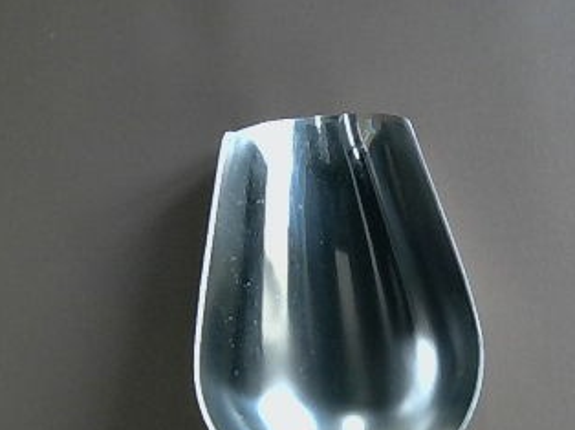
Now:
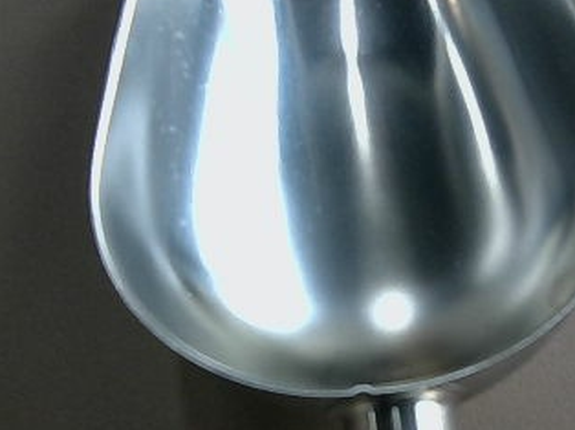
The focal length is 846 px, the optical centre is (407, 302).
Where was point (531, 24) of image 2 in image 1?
[435, 279]
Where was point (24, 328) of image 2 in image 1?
[139, 418]
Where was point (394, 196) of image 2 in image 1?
[357, 365]
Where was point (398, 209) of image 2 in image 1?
[359, 373]
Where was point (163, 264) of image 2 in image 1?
[234, 414]
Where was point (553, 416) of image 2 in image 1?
out of view
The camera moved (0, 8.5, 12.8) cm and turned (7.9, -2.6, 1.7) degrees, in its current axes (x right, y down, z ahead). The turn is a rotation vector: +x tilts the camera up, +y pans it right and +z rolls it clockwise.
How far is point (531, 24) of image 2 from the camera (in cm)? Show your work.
Same point in image 1: (435, 279)
Lens distortion: small
With the camera's turn undone = (435, 279) rotated by (-7.9, 2.6, -1.7) degrees = (475, 395)
Shift in y = 395 - 24 = 371 px
Pixels from centre = 395 - 302 = 93 px
Depth = (focal length * move down - pixels from centre * move ahead) / shift = (846 * 8.5 - 93 * 12.8) / 371 = (7191 - 1190.4) / 371 = 6000.6 / 371 = 16.2 cm
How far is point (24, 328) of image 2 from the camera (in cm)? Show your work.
Same point in image 1: (139, 418)
Lens distortion: small
With the camera's turn undone = (139, 418) rotated by (-7.9, 2.6, -1.7) degrees = (179, 545)
Shift in y = 545 - 328 = 217 px
Pixels from centre = 545 - 302 = 243 px
Depth = (focal length * move down - pixels from centre * move ahead) / shift = (846 * 8.5 - 243 * 12.8) / 217 = (7191 - 3110.4) / 217 = 4080.6 / 217 = 18.8 cm
